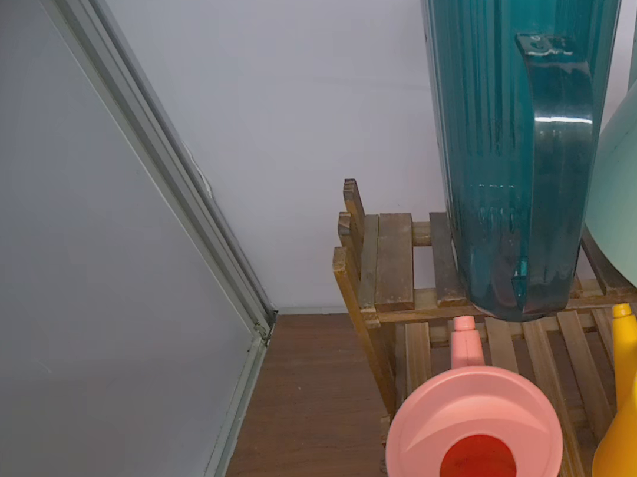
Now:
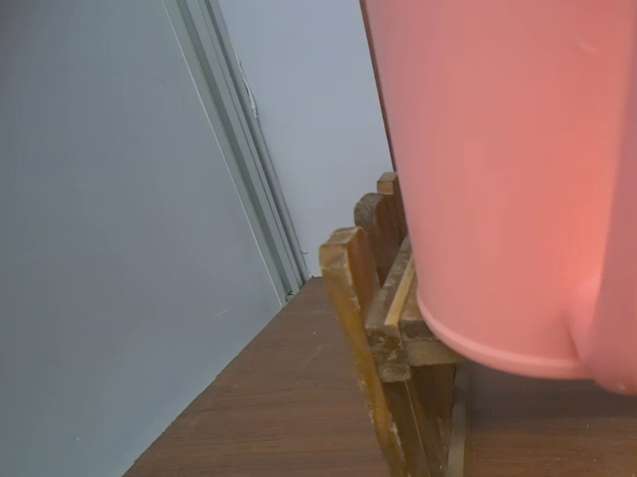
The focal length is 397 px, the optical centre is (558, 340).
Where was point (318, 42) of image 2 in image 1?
[265, 136]
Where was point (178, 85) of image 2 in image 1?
[150, 212]
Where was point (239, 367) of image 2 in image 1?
[249, 420]
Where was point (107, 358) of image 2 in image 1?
[170, 458]
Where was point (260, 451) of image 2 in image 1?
out of view
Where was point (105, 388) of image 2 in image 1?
out of view
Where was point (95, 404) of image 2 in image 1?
out of view
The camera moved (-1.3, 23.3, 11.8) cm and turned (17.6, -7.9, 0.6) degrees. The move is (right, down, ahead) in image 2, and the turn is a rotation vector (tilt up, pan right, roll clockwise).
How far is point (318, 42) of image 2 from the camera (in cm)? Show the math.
Match in image 1: (265, 136)
Lens distortion: small, but non-square pixels can throw off triangulation
Depth by eye: about 41.8 cm
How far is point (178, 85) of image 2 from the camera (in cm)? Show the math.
Match in image 1: (150, 212)
Lens distortion: small, but non-square pixels can throw off triangulation
Depth by eye: about 35.9 cm
